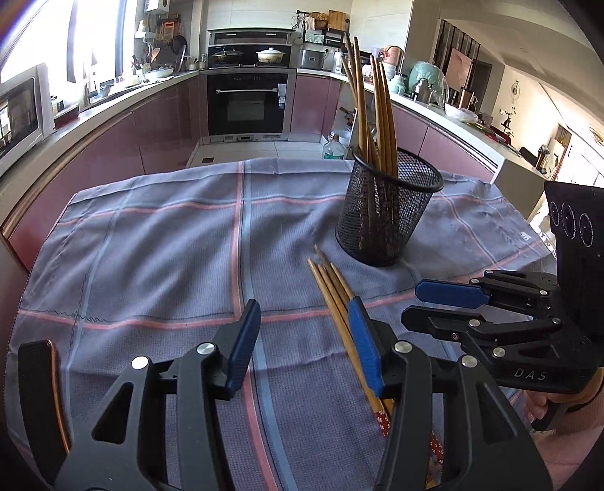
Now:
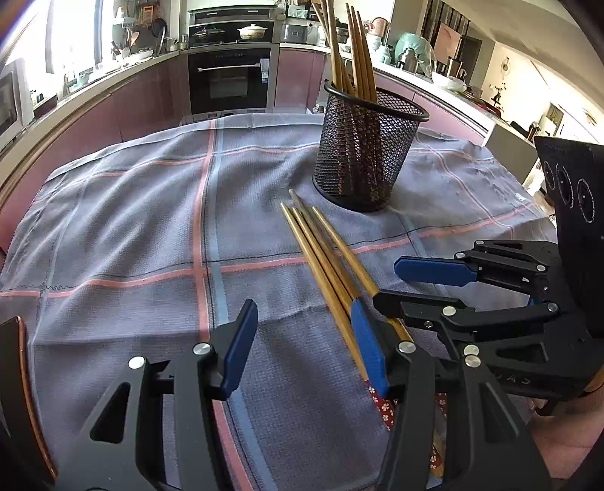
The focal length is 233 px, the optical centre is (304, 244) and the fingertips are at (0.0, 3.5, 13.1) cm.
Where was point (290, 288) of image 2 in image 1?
[316, 337]
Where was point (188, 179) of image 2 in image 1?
[222, 228]
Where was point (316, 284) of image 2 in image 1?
[338, 333]
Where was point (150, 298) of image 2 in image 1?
[194, 341]
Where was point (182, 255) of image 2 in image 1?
[223, 304]
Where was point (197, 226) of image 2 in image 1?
[235, 277]
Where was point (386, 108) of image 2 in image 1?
[407, 183]
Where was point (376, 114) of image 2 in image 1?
[397, 185]
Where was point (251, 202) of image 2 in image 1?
[281, 256]
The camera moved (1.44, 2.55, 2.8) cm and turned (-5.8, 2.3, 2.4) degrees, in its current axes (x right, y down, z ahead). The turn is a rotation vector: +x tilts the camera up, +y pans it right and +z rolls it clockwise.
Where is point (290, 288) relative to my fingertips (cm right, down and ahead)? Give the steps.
Match in image 1: (316, 337)
Lens distortion: too large to triangulate
Depth by eye ≈ 14.7 cm
Right of the camera = (x − centre x) × depth ÷ focal length = (290 − 304) × 14.7 ÷ 233 = -0.9 cm
Down from the camera = (y − centre y) × depth ÷ focal length = (288 − 244) × 14.7 ÷ 233 = 2.8 cm
Offset = (right, down, depth) − fingertips = (-0.9, 2.8, 14.7) − (0.0, 3.5, 13.1) = (-0.9, -0.7, 1.6) cm
Is that point where the fingertips would close? no
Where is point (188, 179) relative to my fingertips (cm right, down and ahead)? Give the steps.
Match in image 1: (222, 228)
Lens distortion: too large to triangulate
Depth by eye ≈ 19.7 cm
Right of the camera ≈ -11.0 cm
Down from the camera ≈ -6.1 cm
Offset = (right, down, depth) − fingertips = (-11.0, -6.1, 19.7) − (0.0, 3.5, 13.1) = (-11.0, -9.6, 6.6) cm
Is that point where the fingertips would close? no
